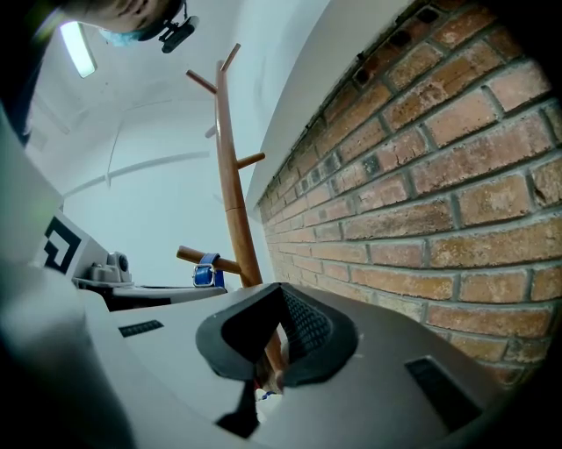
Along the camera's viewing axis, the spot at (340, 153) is 0.278 metres out.
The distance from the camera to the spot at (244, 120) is 0.457 metres.
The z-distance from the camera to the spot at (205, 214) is 1.086 metres.
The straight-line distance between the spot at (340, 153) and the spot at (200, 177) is 1.267 metres.
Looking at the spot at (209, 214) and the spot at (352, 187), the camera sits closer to the spot at (352, 187).
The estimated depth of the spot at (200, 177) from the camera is 1.114 metres.
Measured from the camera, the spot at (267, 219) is 0.954 metres away.
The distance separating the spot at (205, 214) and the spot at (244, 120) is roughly 0.891 metres.
